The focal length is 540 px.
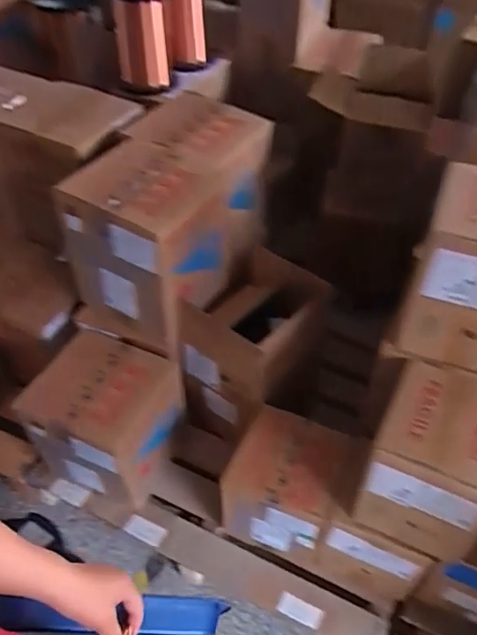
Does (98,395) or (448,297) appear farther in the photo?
(98,395)

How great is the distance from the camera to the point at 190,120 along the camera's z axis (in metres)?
1.246

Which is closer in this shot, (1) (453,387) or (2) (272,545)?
(1) (453,387)

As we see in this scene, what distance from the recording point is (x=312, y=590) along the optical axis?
104.6cm

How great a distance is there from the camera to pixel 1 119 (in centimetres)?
119.1

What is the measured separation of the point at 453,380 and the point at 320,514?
1.134 feet

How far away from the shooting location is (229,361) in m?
1.081

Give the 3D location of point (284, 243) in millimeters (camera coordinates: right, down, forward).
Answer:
(158, -242, 1875)

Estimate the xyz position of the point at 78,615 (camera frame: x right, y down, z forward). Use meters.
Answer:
(-0.160, 0.295, 0.510)

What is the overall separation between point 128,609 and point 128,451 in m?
0.467

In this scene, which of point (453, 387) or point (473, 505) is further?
point (453, 387)

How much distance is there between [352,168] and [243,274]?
50.6 centimetres

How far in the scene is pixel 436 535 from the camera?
2.760 feet

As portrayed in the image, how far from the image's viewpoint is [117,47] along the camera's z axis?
4.938 ft

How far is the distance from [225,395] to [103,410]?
0.891ft

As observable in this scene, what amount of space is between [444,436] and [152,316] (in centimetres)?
61.5

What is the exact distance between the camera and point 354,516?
0.919m

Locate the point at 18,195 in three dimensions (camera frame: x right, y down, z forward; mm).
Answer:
(-480, -260, 1267)

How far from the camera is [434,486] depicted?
0.756 m

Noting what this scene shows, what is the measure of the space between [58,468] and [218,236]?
24.61 inches

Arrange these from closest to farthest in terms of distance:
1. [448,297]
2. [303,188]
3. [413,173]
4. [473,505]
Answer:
1. [473,505]
2. [448,297]
3. [413,173]
4. [303,188]

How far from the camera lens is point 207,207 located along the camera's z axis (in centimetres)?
111.1

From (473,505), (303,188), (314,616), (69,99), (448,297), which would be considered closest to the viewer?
(473,505)
